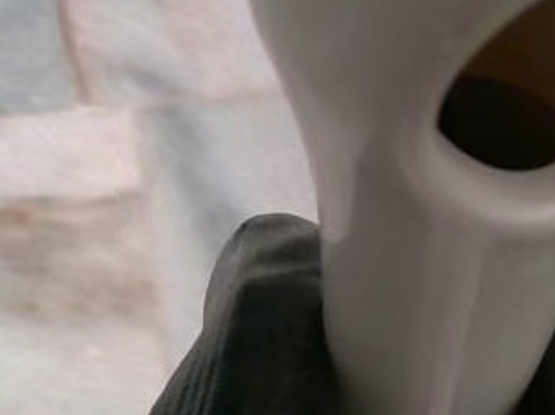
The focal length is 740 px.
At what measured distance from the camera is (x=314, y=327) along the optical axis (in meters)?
0.07

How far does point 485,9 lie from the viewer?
2.78 inches

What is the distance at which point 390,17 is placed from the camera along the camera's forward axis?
0.07 m

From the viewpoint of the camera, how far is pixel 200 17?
64.6cm

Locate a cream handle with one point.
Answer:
(492, 98)

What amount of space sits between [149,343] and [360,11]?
0.65 m

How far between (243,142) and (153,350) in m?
0.21

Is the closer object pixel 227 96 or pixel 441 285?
pixel 441 285

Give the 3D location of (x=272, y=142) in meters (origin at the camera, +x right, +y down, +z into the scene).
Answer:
(-0.003, -0.057, 0.651)

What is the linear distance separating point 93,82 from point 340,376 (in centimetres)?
64.0

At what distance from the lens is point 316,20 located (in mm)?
75

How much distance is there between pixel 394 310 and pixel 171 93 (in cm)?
62.0

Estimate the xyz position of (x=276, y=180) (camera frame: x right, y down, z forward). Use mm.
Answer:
(1, -24, 655)

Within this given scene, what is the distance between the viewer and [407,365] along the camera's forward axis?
63mm

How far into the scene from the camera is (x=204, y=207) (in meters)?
0.67

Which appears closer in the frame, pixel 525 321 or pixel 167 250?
pixel 525 321

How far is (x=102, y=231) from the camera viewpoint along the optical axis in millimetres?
692
